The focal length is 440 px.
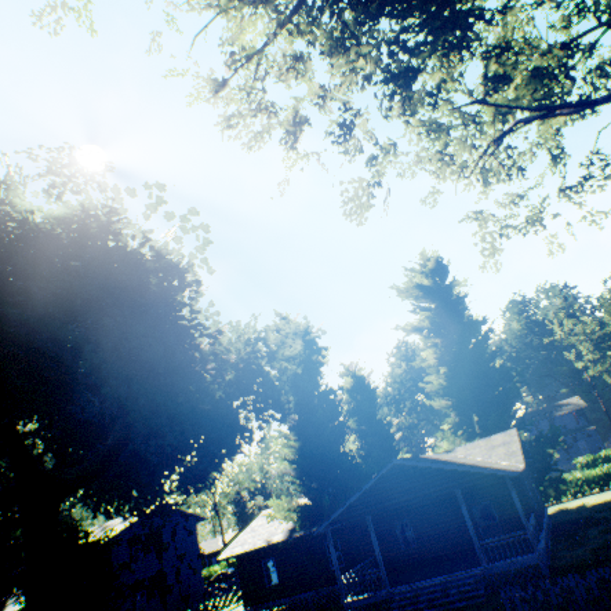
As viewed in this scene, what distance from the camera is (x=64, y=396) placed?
22.7m

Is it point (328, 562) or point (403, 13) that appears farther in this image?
point (328, 562)

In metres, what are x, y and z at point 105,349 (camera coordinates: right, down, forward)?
(-9.51, 2.12, 22.35)

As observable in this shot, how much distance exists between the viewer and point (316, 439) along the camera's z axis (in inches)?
1248

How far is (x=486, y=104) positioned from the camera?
6189 mm

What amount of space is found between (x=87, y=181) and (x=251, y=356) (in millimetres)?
15985

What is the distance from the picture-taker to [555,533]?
90.0 feet

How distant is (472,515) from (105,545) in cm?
1921

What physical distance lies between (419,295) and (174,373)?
84.5 feet

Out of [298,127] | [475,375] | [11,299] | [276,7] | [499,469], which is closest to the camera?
[276,7]

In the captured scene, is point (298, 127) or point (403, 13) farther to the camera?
point (298, 127)

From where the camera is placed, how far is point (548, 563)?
20900 millimetres

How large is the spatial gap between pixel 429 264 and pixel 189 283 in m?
23.0

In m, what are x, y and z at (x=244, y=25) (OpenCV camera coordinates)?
(-0.88, -4.18, 6.63)

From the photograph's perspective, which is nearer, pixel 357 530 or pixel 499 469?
pixel 499 469

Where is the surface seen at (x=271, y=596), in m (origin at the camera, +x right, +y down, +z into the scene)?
(-2.13, 19.27, 29.91)

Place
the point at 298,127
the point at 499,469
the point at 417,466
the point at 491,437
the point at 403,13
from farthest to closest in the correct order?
the point at 491,437, the point at 417,466, the point at 499,469, the point at 298,127, the point at 403,13

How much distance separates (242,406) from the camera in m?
31.8

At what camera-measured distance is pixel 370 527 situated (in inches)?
906

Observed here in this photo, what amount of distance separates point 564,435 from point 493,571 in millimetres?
58245

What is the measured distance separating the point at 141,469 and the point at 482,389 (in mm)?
27032

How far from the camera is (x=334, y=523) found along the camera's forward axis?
78.8ft

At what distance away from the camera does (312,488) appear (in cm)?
3147
